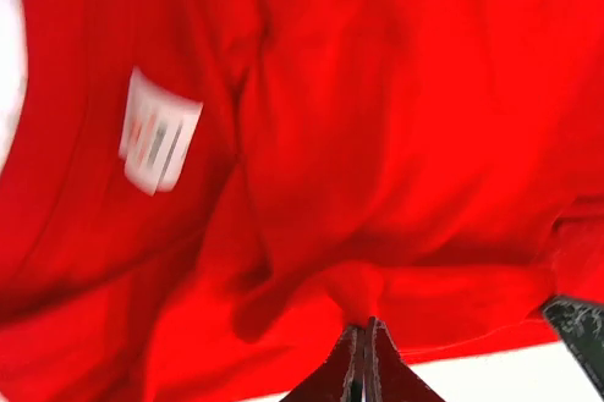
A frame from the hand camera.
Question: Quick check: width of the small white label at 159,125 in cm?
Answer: 1.9 cm.

